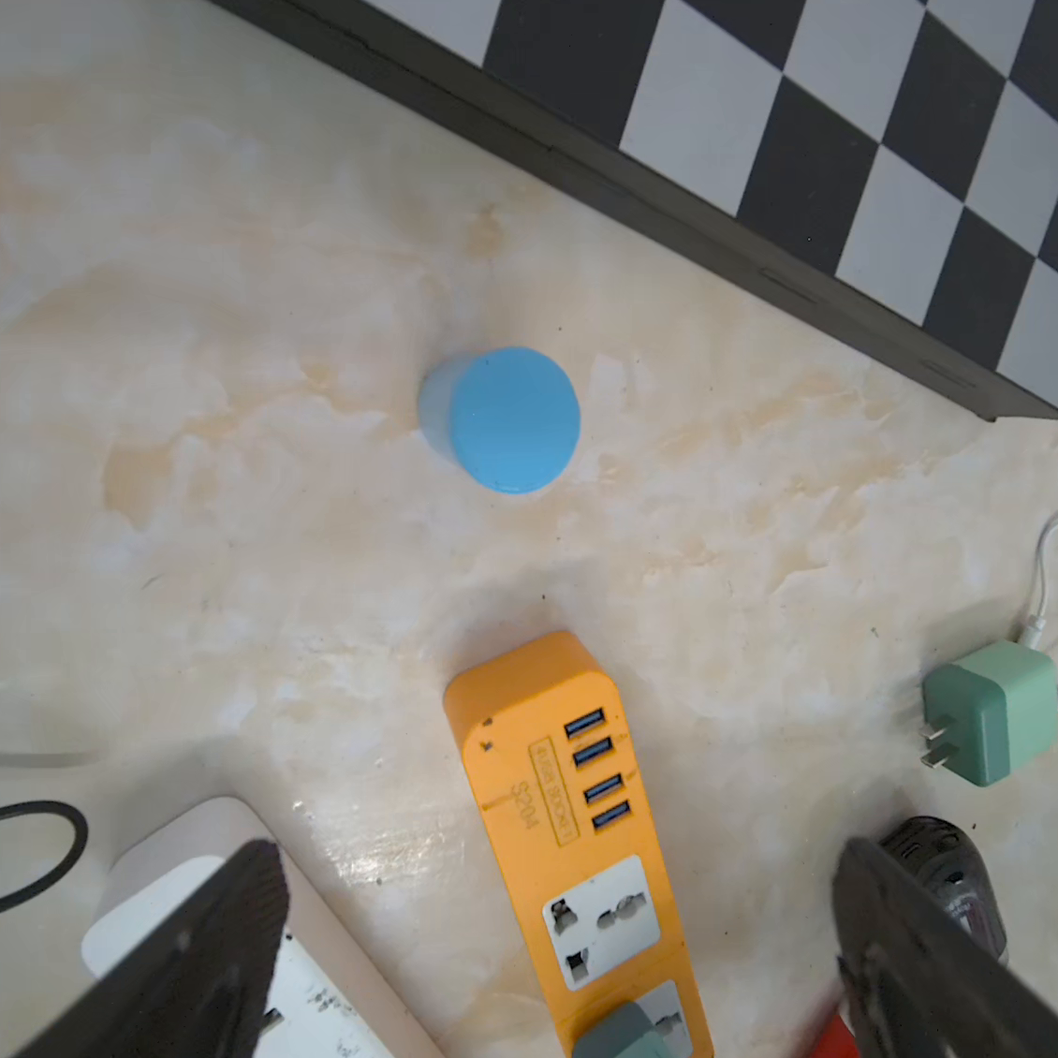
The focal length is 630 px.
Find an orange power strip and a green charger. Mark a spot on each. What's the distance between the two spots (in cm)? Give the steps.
Orange power strip: at (536, 712), depth ~ 17.9 cm
Green charger: at (991, 693), depth ~ 25.1 cm
Gap in the image plane ~ 17.9 cm
Depth gap = 25.1 - 17.9 = 7.2 cm
Total distance = sqrt(gap in the image plane**2 + depth gap**2) = sqrt(17.9**2 + 7.2**2) = 19.3 cm
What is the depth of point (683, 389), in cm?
21.2
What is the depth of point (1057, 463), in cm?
27.6
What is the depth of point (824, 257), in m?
0.177
